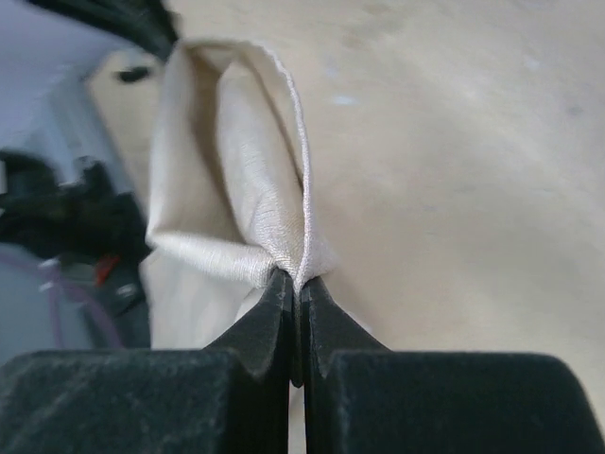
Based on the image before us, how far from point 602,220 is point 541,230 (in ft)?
0.123

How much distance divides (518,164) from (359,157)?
0.418 ft

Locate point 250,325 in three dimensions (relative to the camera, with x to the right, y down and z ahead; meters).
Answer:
(-0.011, 0.022, 0.091)

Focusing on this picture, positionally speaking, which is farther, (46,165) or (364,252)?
(46,165)

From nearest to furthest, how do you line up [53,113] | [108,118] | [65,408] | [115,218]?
1. [65,408]
2. [115,218]
3. [108,118]
4. [53,113]

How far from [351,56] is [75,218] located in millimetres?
317

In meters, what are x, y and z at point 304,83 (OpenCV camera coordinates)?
(0.002, -0.142, 0.410)

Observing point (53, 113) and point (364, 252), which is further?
point (53, 113)

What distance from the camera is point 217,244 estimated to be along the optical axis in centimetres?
16.4

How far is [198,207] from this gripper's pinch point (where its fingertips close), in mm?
70

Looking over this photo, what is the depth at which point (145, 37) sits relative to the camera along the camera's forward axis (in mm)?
211

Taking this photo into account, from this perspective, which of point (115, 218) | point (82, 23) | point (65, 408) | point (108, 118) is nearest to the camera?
point (65, 408)

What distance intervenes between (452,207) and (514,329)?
0.329 ft

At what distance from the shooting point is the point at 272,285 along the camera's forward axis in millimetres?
122

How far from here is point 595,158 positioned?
0.287 meters

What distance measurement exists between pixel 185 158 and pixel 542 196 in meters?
0.251

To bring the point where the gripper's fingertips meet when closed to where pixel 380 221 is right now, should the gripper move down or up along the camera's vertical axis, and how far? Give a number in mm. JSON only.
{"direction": "up", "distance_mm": 22}

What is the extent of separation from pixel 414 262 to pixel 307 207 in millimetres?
206

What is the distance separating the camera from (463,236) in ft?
1.035

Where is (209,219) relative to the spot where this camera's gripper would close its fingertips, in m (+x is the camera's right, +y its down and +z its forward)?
(-0.042, -0.021, 0.045)

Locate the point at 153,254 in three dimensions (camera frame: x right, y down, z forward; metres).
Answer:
(-0.161, 0.030, 0.441)

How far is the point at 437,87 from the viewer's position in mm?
349

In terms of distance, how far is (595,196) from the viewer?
0.283m

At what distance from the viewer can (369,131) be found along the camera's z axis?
1.211ft

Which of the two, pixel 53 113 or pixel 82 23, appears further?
pixel 53 113

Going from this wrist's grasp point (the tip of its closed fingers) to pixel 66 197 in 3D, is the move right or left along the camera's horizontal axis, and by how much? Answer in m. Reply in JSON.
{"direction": "left", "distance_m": 0.236}

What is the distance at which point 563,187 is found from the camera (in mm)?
292
